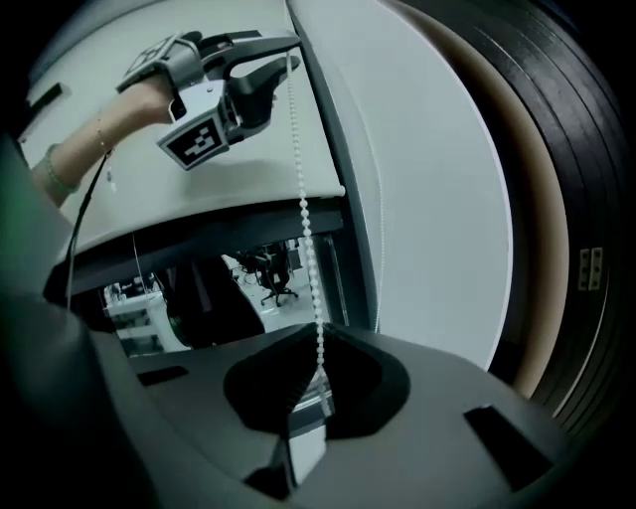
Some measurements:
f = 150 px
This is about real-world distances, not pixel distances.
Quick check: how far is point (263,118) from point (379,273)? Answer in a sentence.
The distance separating point (263,118) and point (379,273) is roughly 0.335 meters.

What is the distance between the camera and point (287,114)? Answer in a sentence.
The camera's distance to point (287,114) comes out to 0.266 meters.

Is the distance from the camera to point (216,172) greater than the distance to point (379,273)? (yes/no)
No.

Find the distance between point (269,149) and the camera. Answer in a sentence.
Relative to the camera, point (269,149) sits at a depth of 0.258 meters.

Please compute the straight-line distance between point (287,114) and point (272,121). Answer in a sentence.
In the real scene, point (287,114) and point (272,121) are separated by 0.044 meters, point to point.

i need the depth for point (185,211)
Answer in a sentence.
The range from the camera to point (185,211) is 0.208 meters.

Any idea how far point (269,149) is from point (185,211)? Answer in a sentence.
The distance of point (269,149) from point (185,211) is about 0.197 meters.

